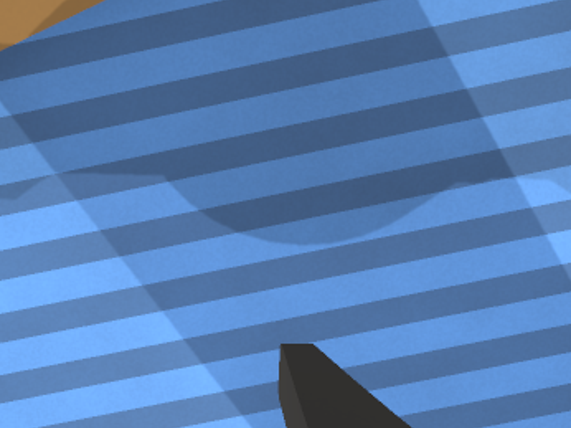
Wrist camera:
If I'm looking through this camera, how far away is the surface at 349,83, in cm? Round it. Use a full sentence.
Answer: From the lens, the surface at 349,83 is about 21 centimeters away.
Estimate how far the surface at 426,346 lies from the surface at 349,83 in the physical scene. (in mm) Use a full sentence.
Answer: The actual distance between the surface at 349,83 and the surface at 426,346 is close to 62 millimeters.
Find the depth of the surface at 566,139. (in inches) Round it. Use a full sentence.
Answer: The camera is separated from the surface at 566,139 by 9 inches.
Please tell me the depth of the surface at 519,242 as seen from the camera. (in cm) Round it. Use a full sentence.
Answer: Looking through the camera, the surface at 519,242 is about 23 centimeters away.
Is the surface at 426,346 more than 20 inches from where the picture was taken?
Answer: no
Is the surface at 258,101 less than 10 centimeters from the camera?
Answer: no
